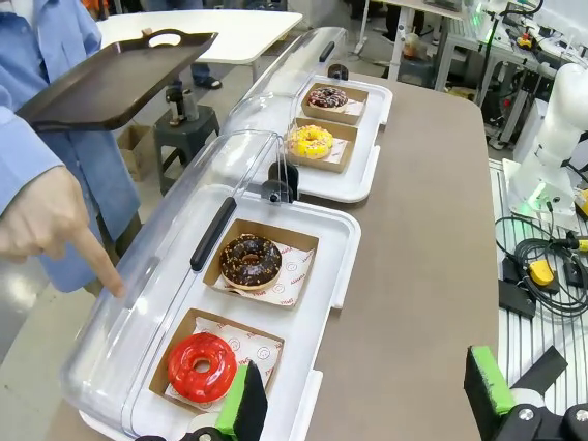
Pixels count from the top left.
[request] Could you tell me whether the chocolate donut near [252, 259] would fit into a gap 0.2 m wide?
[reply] Yes
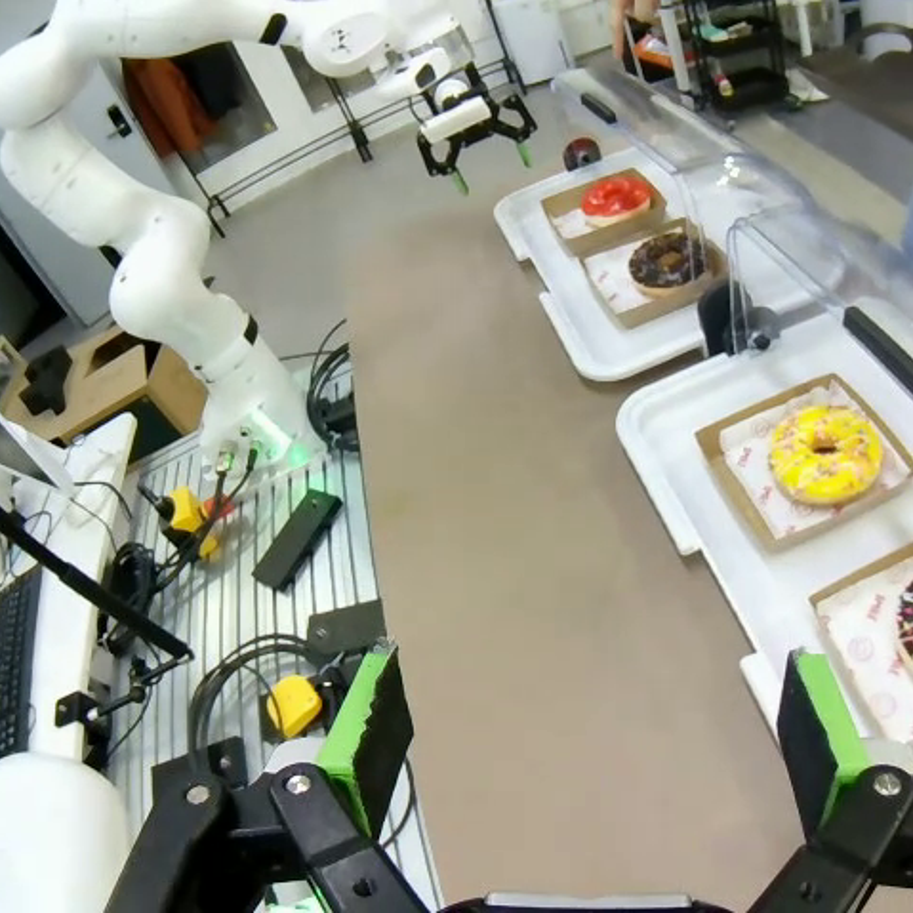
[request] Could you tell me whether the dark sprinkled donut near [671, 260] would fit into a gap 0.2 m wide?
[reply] Yes
